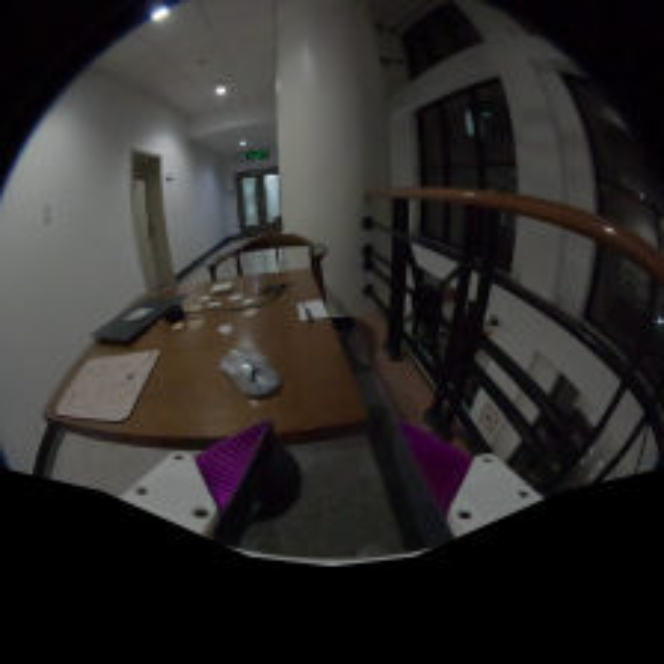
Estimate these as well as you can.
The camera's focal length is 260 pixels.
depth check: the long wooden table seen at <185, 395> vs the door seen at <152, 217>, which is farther door
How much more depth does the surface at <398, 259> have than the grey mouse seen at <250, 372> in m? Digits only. 0.85
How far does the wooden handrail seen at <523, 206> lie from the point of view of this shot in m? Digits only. 0.35
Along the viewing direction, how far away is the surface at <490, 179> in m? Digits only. 3.32
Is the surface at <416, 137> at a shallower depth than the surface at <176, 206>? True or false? False.
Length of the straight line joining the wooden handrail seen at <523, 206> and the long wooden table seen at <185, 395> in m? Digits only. 0.69
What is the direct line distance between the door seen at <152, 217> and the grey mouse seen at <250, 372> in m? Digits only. 4.03
